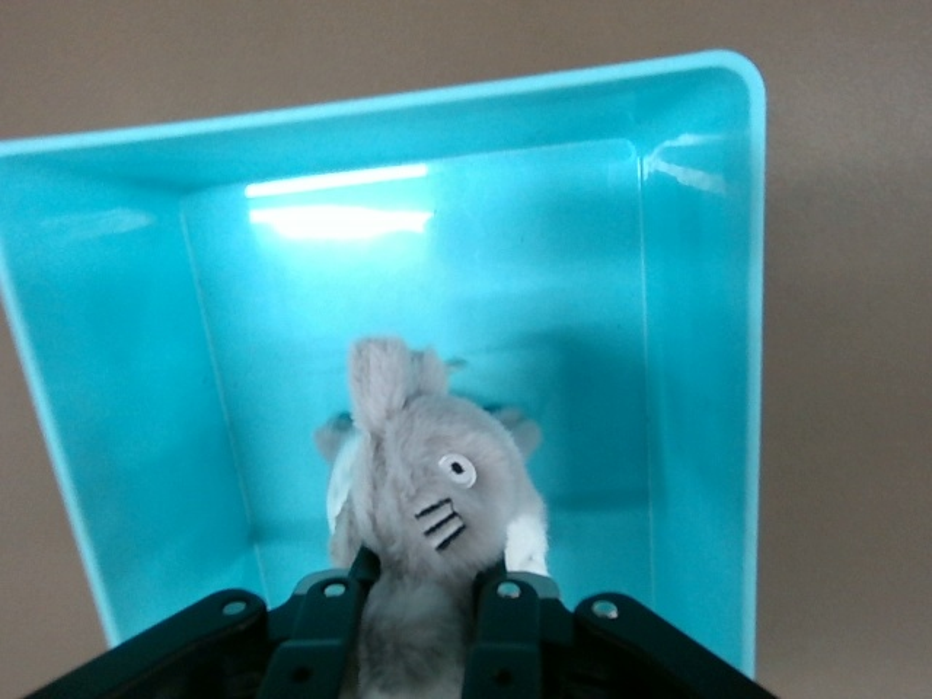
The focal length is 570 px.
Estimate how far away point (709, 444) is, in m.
0.221
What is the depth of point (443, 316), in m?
0.282
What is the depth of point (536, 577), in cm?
12.7
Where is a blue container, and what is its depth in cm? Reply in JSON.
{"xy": [699, 364], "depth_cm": 22.3}
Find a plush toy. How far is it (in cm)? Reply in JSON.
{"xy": [430, 495], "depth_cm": 13.0}
